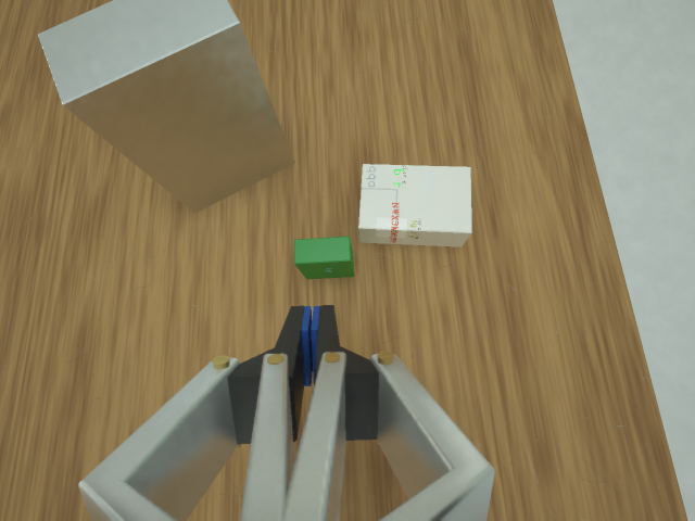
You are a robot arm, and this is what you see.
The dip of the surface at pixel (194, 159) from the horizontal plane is 90°.
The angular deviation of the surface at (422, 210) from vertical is 90°.
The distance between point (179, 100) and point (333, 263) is 14 centimeters.
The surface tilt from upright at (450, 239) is 0°.
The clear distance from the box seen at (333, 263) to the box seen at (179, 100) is 9 centimeters.
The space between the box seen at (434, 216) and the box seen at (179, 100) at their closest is 7 centimeters.
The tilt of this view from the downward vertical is 15°.
